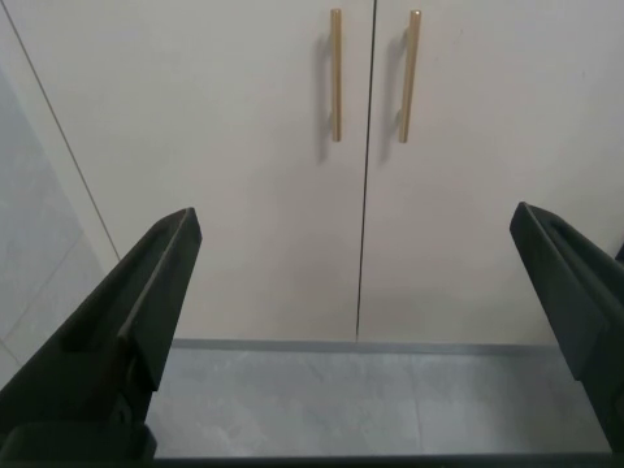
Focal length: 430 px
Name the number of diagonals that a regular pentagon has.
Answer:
A regular pentagon has five diagonals.
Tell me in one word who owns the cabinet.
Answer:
Unknown.
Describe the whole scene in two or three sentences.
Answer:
Two pale, flat cabinet doors stand side by side, each with a slim gold-toned bar handle near the dark gap between them. Below them is a grey floor with faint seams, and a similar grey surface shows at the left. Two dark gripper fingers reach in from the left and right edges, with nothing held between them.
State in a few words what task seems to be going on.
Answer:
Possibly approaching a cabinet to open it.
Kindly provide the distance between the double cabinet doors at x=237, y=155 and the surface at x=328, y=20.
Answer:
About 20.8 cm
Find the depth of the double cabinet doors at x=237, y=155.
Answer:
About 56.9 cm
